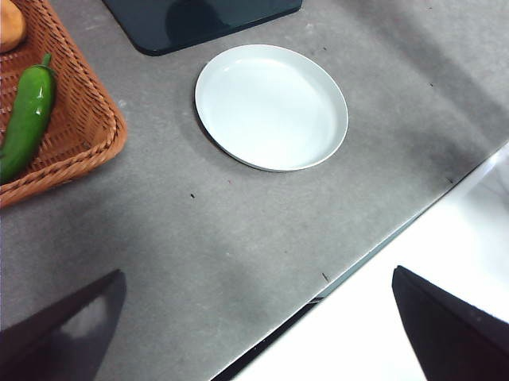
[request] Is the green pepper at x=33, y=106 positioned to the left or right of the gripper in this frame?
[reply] Left.
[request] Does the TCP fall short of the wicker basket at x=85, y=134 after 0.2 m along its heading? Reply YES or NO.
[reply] YES.
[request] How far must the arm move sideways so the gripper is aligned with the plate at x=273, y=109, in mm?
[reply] Right by 14 mm.
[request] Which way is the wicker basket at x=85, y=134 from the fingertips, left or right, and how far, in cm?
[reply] Left by 17.3 cm.
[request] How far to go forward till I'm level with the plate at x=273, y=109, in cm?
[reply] 34.3 cm.
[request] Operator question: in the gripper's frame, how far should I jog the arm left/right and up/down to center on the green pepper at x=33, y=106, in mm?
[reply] Left by 213 mm / up by 26 mm.
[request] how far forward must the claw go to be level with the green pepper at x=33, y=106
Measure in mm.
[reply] 238 mm.
